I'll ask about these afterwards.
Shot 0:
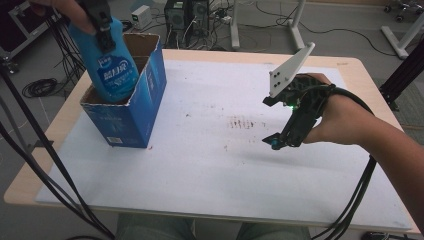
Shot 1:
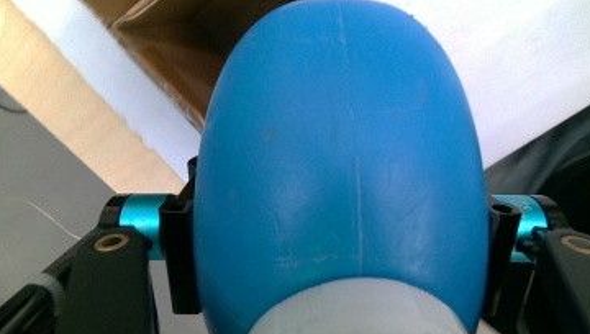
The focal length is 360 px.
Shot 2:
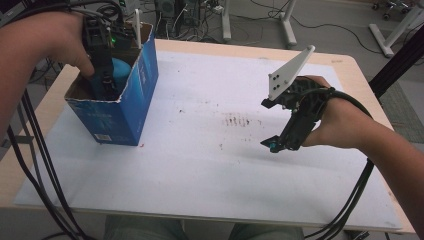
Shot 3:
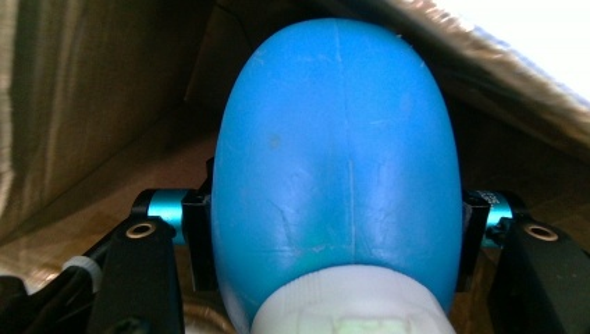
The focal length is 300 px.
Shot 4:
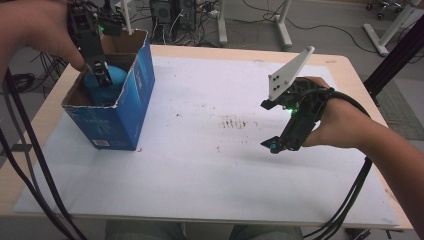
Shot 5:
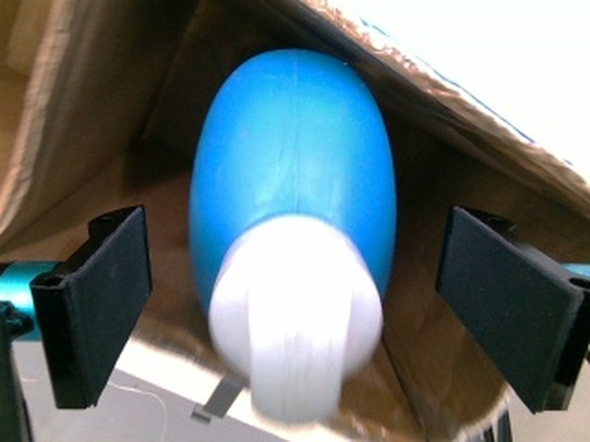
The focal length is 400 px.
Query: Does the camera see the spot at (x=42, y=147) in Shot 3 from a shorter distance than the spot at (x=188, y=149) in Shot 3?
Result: yes
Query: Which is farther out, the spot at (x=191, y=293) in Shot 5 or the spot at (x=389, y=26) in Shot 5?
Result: the spot at (x=389, y=26) in Shot 5
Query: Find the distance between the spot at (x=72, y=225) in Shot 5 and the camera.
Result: 0.129 m
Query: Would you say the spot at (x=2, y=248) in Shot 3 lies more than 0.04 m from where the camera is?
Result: yes
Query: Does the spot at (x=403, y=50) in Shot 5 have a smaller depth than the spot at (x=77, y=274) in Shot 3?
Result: no
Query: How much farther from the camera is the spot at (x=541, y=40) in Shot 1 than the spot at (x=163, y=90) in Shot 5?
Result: 0.090 m
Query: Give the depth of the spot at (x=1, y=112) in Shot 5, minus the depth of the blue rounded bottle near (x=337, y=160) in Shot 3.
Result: 0.104 m
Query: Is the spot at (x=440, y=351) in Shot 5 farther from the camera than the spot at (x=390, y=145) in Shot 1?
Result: yes
